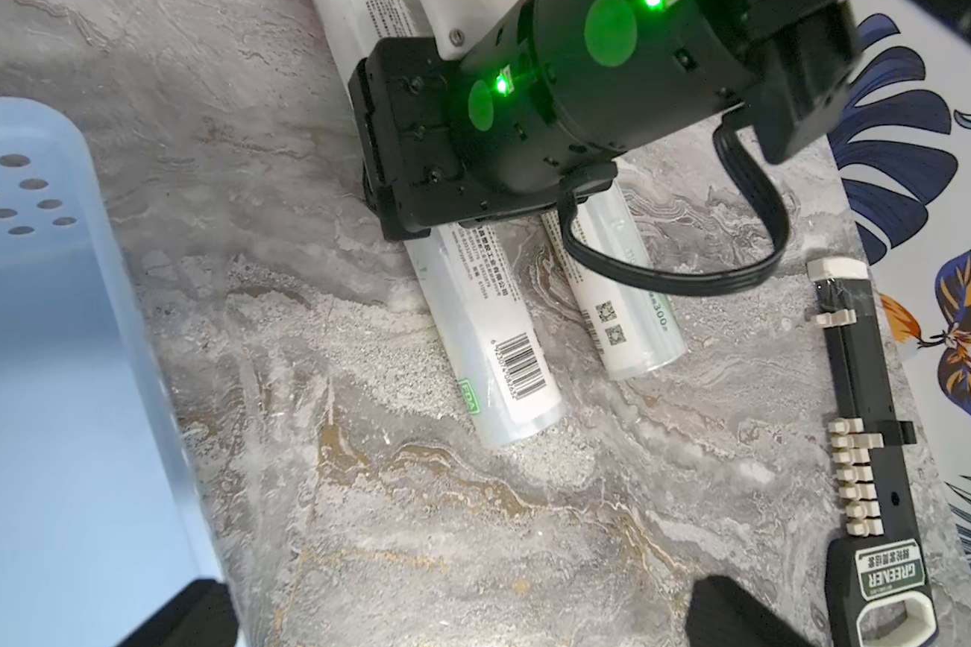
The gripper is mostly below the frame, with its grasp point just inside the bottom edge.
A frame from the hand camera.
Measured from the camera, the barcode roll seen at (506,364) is twenty-five centimetres away.
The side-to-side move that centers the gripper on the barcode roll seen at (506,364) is two centimetres to the right.
